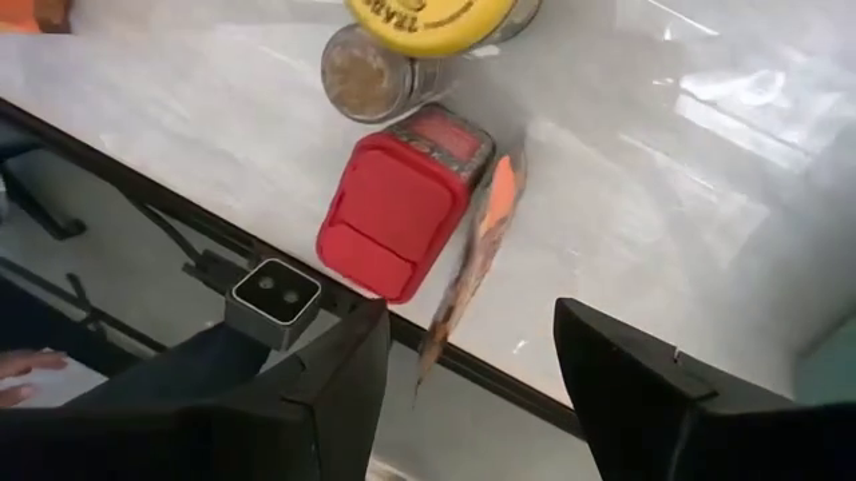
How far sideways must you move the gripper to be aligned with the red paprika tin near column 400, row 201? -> Centering the tool tip on the red paprika tin near column 400, row 201 calls for a sideways translation of 0.024 metres to the left.
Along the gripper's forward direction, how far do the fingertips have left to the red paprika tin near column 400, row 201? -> The forward offset of the red paprika tin near column 400, row 201 from the gripper's fingertips along the approach axis is 0.063 metres.
